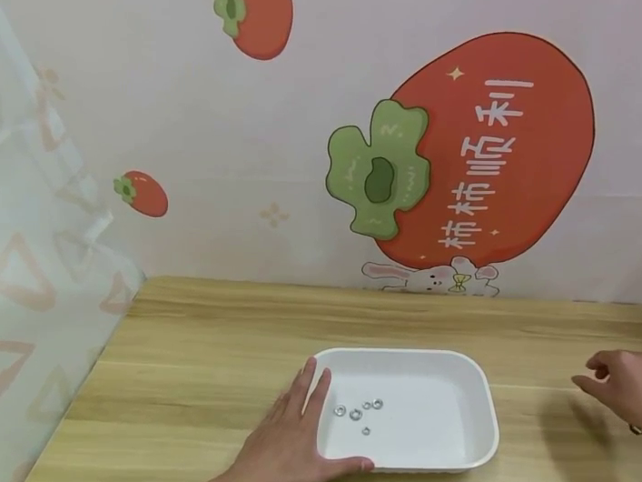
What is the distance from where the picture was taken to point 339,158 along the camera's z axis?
0.539 m

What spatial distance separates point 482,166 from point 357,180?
163mm

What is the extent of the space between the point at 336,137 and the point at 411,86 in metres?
0.113

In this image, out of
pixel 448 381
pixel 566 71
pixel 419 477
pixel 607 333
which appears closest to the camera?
pixel 566 71

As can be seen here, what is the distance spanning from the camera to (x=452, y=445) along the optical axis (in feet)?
1.727

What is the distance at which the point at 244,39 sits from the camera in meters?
0.430

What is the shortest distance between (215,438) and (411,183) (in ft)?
1.450

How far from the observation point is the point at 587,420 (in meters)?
0.543

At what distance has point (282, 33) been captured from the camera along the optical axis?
42.4cm

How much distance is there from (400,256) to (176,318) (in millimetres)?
371

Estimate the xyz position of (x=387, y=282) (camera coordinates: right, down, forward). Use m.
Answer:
(0.117, 0.080, 0.739)

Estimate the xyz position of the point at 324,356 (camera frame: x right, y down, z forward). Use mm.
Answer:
(6, 175, 585)

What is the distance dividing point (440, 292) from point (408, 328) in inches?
4.05

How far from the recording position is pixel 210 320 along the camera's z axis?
69.5cm

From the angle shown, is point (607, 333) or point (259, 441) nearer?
point (259, 441)

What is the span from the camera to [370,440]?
0.543 metres

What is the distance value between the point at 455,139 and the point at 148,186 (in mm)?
413

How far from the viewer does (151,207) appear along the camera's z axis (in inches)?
25.31

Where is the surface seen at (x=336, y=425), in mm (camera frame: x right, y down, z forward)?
(22, 270, 563)

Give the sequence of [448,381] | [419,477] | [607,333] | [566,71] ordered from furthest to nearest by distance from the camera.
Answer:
1. [607,333]
2. [448,381]
3. [419,477]
4. [566,71]

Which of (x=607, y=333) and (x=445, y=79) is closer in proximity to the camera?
(x=445, y=79)

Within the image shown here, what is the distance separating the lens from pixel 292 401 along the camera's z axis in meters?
0.515

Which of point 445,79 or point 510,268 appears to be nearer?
point 445,79
